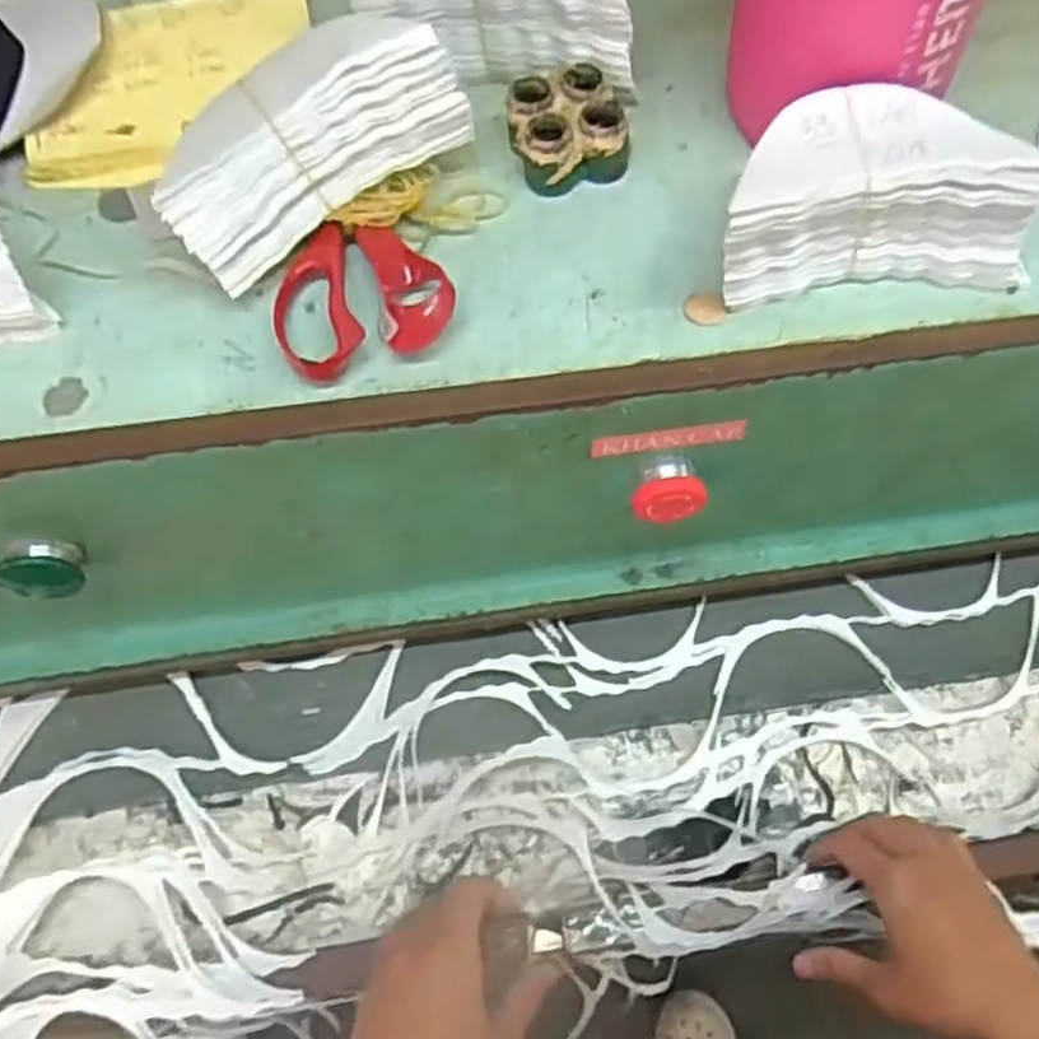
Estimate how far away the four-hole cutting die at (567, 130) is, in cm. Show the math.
Edge pixels: (565, 65), (565, 193)
Physical size ≈ 6.6 cm
Apparent size = 193 - 65 = 128 px
Focal length ≈ 890 px
Distance = focal length · physical size / apparent size = 890 · 6.6 / 128 = 45.9 cm
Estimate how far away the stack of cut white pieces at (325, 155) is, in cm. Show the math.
Edge pixels: (172, 233), (446, 49)
Physical size ≈ 15.4 cm
Apparent size = √((446 - 172)² + (233 - 49)²) = 330 px
Distance = focal length · physical size / apparent size = 890 · 15.4 / 330 = 41.5 cm
